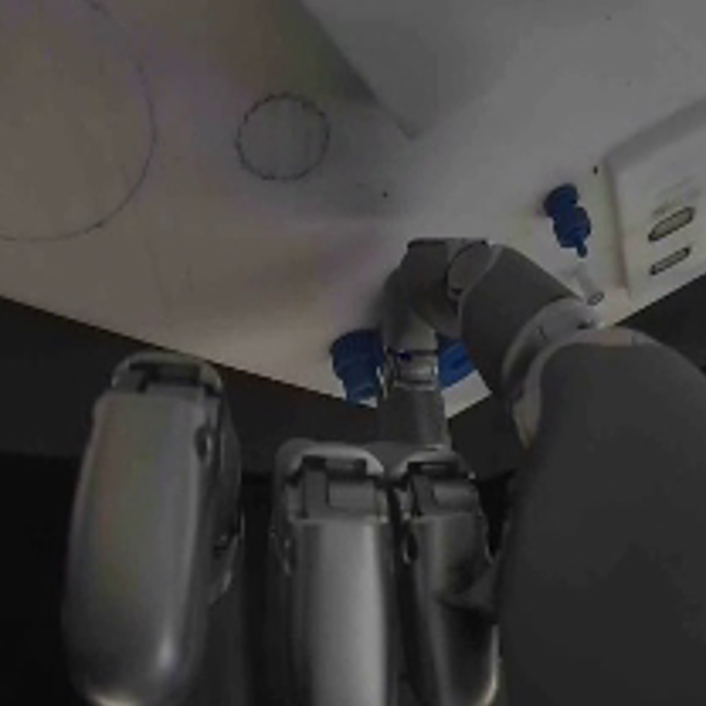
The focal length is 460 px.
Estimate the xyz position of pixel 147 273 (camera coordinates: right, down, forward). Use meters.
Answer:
(-0.064, -0.020, 0.137)

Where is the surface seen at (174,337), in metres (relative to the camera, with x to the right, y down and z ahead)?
(-0.065, -0.005, 0.165)

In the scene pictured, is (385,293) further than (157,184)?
Yes

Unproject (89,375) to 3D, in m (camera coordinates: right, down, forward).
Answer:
(-0.108, 0.005, 0.176)

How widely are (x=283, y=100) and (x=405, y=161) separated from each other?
4.0cm

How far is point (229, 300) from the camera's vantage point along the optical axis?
15.8 centimetres

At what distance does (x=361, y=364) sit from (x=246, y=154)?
96 millimetres

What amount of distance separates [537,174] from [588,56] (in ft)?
0.140

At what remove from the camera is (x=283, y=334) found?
184 mm

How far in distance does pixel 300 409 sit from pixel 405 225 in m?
0.126

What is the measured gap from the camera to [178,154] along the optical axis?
0.357ft

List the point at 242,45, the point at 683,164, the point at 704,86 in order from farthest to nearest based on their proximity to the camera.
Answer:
the point at 683,164 → the point at 704,86 → the point at 242,45

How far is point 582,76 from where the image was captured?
11.0cm

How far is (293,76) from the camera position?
100 millimetres

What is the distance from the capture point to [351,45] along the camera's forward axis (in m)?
0.083

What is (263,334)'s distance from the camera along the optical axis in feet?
0.592

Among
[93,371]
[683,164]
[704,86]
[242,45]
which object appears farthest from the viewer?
[93,371]

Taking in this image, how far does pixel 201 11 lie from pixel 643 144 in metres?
0.139

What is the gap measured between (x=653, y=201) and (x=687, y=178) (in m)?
0.017

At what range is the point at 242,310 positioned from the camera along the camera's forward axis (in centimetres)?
16.6

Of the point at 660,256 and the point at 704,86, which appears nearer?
the point at 704,86

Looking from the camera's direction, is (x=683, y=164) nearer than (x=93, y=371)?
Yes

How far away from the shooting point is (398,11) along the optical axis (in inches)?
3.10
